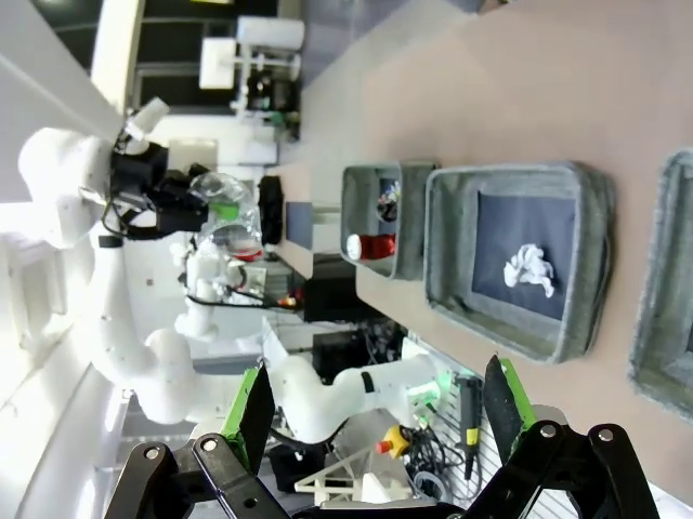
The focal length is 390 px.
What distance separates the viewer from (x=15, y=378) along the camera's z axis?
1755 mm

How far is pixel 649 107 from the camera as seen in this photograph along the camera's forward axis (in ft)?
1.009

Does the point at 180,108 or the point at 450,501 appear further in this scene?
the point at 180,108

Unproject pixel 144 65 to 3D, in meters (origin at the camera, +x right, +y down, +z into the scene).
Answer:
(-3.107, -3.184, 5.056)

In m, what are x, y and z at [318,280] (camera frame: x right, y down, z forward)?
(-0.129, 0.056, 2.028)

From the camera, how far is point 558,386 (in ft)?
1.503

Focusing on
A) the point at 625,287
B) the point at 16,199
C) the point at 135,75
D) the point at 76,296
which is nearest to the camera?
the point at 625,287

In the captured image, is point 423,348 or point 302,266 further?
point 302,266

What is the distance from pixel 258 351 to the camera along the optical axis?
9.541 feet

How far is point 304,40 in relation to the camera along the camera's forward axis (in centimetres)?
451.7

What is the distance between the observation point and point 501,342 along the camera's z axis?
471mm

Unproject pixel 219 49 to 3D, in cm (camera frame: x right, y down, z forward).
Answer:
(-176.5, -312.0, 482.2)

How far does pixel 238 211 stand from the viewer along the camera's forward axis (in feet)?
1.631

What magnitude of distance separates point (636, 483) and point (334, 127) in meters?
3.820

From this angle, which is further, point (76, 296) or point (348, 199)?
point (76, 296)

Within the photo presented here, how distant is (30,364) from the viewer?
2007 millimetres

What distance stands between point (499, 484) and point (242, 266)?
7.299 feet

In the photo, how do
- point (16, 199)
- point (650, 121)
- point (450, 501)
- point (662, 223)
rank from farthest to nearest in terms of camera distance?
point (16, 199), point (450, 501), point (650, 121), point (662, 223)

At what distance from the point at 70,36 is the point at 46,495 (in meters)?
5.634

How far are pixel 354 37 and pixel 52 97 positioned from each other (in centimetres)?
266.6

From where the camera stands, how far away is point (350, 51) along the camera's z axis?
3121mm

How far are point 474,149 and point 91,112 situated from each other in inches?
178.66

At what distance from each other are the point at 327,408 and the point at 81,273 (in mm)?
3713
